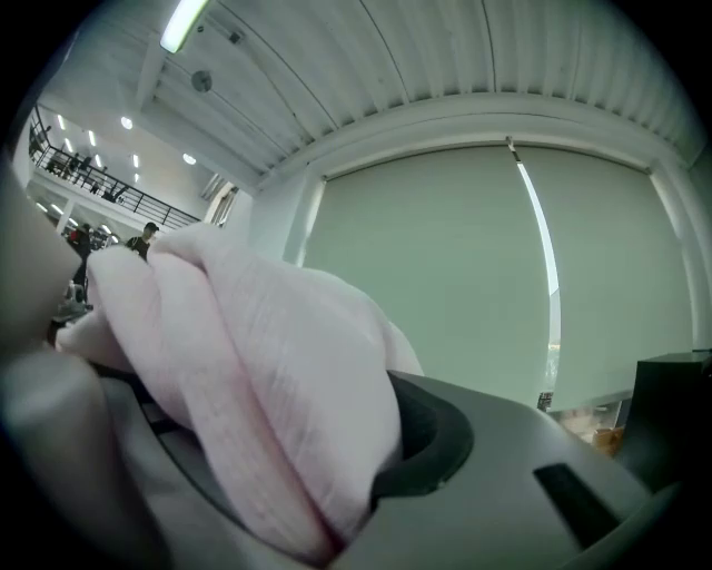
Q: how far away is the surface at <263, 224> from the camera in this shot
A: The camera is separated from the surface at <263, 224> by 169.5 cm.
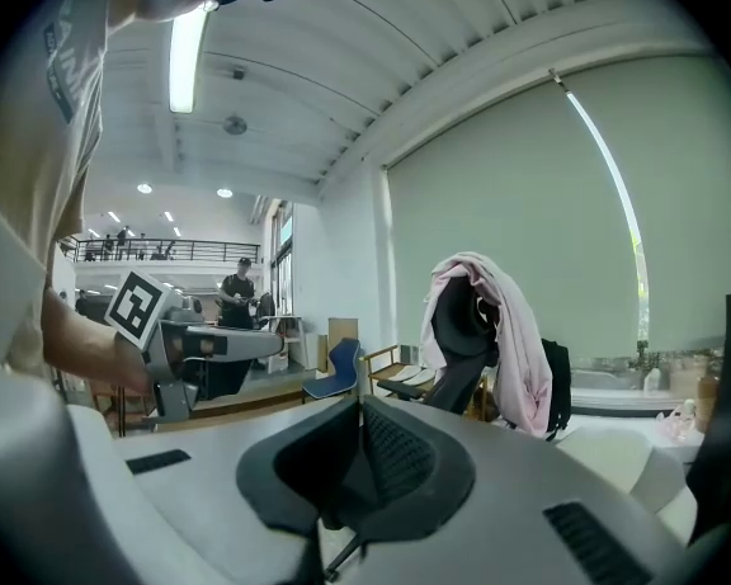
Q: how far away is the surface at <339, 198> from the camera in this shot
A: The camera is separated from the surface at <339, 198> by 231.9 cm.
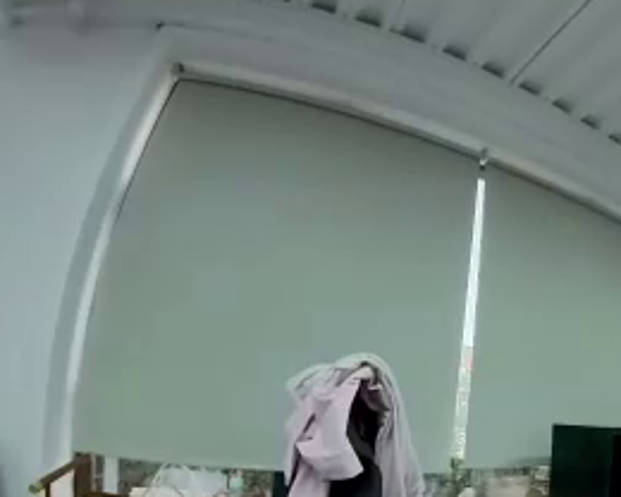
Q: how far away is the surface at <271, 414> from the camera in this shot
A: The camera is separated from the surface at <271, 414> by 152.6 cm.
